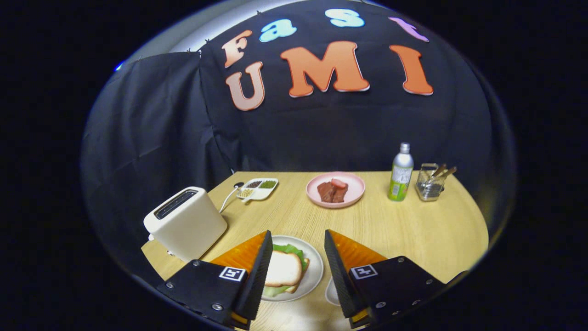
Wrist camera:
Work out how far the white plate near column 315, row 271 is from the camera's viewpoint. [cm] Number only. 23.3
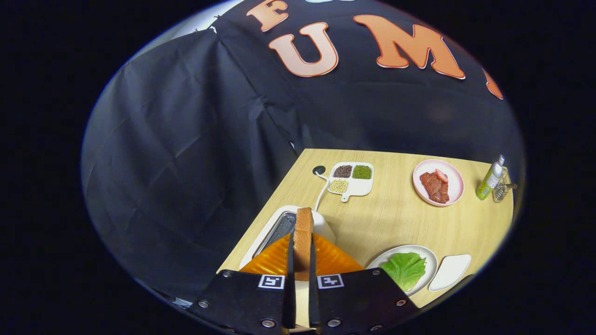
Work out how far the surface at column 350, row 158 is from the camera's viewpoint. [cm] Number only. 63.0
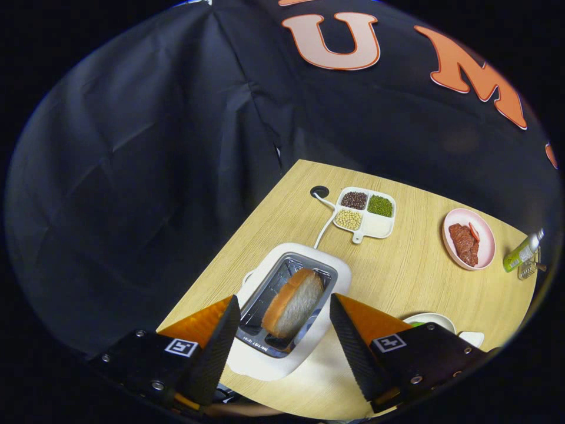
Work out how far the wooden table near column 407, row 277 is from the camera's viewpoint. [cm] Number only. 33.6
